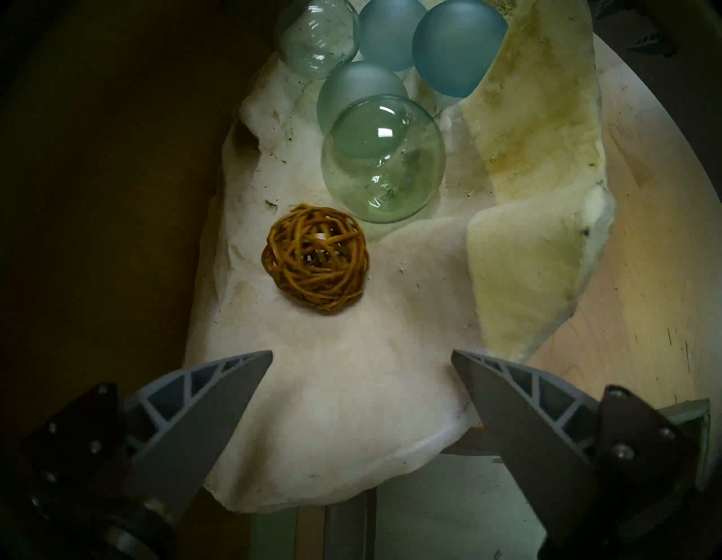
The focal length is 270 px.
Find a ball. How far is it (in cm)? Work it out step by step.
Location: (382, 152)
Edge pixels: (334, 122), (432, 194)
Size in pixels = sqrt((432 - 334)^2 + (194 - 122)^2) = 122 px
Actual size ≈ 9.8 cm
Depth = focal length * actual size / size in pixels = 270 * 9.8 / 122 = 21.7 cm
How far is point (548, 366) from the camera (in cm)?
18.5
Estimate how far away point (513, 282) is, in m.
0.098
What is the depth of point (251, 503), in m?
0.109
